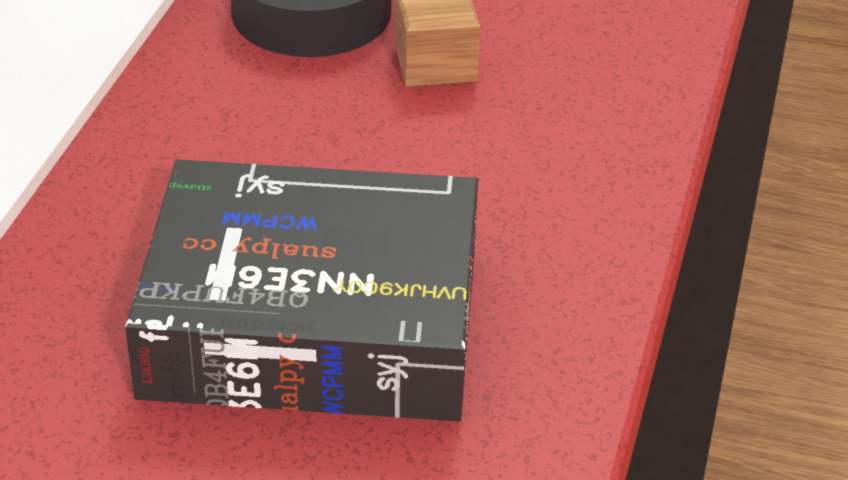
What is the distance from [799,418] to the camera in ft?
5.758

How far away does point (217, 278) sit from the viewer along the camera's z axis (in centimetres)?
46.4

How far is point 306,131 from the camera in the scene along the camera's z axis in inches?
22.14

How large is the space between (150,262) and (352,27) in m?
0.156

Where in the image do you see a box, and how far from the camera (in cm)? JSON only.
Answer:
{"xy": [307, 291], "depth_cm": 46.1}

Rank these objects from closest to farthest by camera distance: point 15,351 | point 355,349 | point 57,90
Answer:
point 355,349, point 15,351, point 57,90

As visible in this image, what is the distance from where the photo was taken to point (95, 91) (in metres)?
0.567

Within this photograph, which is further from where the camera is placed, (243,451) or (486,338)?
(486,338)

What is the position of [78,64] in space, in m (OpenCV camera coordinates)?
(-0.117, -0.059, 0.579)

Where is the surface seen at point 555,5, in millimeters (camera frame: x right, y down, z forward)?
(48, -85, 623)

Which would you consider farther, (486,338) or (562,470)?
(486,338)

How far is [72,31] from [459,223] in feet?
0.607

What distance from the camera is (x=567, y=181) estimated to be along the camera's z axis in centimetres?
54.5

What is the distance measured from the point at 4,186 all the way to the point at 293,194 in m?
0.099

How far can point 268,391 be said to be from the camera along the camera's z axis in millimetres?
462

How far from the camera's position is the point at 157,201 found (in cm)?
53.3

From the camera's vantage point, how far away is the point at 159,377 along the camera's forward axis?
1.513 feet

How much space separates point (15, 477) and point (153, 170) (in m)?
0.131
